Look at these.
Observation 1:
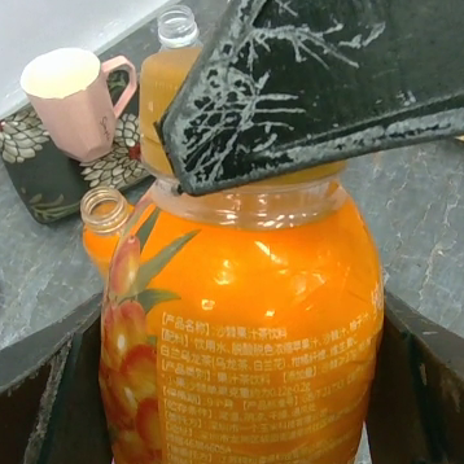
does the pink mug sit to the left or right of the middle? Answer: Left
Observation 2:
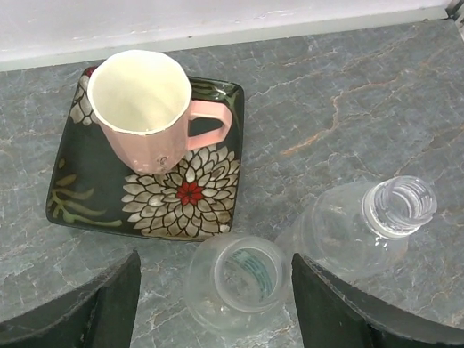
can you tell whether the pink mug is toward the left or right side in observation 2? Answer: Left
